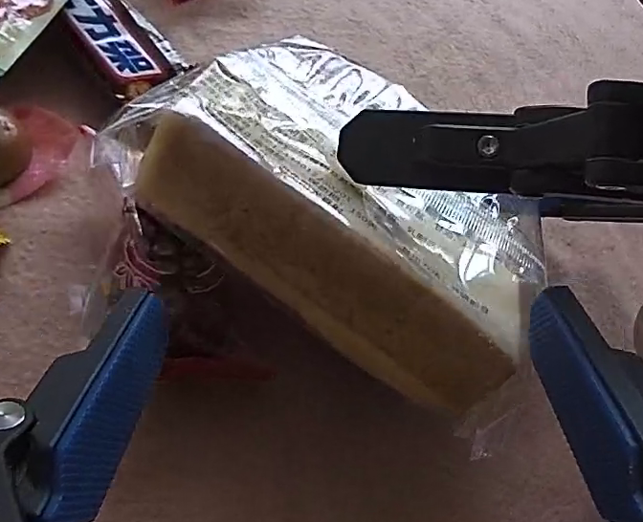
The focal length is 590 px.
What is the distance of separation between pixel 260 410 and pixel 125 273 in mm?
54

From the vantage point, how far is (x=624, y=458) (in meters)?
0.07

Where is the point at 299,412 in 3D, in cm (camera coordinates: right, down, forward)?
(-0.6, 4.4, 16.5)

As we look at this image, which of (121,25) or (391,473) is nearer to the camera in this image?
(391,473)

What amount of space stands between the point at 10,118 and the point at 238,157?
88 mm

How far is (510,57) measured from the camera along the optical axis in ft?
0.96

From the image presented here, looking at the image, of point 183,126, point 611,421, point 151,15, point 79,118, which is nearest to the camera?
point 611,421

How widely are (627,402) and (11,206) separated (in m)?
0.17

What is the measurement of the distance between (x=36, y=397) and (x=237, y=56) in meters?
0.10

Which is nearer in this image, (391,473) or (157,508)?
(157,508)

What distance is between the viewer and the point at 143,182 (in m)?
0.14

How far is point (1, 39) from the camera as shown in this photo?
0.16 meters

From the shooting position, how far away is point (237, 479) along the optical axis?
150 millimetres

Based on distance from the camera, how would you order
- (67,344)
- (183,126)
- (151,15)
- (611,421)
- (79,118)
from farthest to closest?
(151,15)
(79,118)
(67,344)
(183,126)
(611,421)

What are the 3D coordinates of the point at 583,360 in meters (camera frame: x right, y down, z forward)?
(0.044, 0.019, 0.093)

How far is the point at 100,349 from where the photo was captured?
9.6cm

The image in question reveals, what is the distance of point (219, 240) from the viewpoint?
0.444ft

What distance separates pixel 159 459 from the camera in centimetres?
14.5

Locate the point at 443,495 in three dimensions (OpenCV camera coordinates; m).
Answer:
(0.035, 0.072, 0.166)

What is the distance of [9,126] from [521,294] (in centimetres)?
15.2

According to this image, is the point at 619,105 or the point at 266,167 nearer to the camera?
the point at 619,105

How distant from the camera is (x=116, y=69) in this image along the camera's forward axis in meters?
0.18

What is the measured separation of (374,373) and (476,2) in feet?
0.84
